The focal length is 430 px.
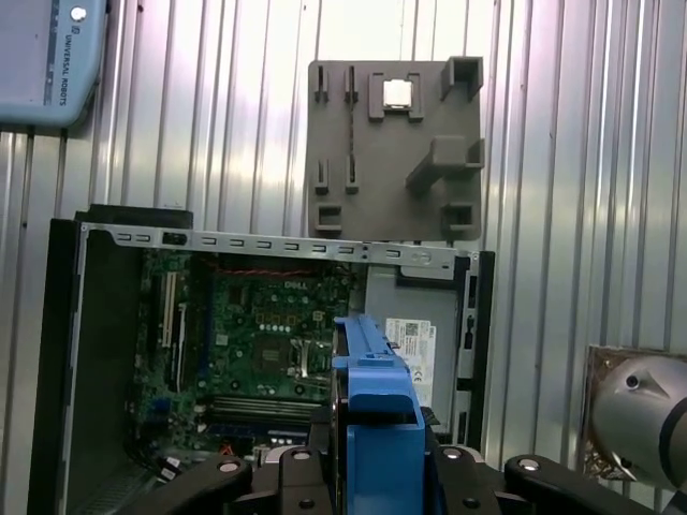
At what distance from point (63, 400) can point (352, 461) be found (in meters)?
0.324

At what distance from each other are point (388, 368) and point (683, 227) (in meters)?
0.566

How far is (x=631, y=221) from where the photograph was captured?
52.0cm

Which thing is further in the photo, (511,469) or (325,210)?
(325,210)

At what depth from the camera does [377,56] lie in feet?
1.706

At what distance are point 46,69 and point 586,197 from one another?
658mm

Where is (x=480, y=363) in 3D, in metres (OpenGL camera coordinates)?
(0.113, -0.081, -0.346)

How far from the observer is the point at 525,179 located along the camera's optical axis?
521 millimetres

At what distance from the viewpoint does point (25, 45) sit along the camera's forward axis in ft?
1.591

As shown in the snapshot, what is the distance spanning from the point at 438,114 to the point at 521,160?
118 millimetres

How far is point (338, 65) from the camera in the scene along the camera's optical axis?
51.0 cm

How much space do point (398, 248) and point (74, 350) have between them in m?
0.277

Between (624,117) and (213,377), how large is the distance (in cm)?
59.3

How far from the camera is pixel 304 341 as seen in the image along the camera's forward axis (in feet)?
1.611

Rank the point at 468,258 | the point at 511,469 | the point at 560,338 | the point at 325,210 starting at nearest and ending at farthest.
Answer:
the point at 511,469 → the point at 468,258 → the point at 325,210 → the point at 560,338

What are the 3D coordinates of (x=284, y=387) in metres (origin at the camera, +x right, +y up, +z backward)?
(-0.066, -0.145, -0.496)

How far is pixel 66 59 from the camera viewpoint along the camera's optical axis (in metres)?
0.478

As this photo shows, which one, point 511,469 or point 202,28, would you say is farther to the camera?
point 202,28

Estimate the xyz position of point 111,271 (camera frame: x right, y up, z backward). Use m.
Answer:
(-0.219, -0.008, -0.401)

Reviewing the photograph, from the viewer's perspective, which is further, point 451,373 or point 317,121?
point 317,121

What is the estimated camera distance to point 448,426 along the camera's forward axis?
0.356m

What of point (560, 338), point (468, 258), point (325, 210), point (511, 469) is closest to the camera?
point (511, 469)

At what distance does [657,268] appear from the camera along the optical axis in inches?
20.42
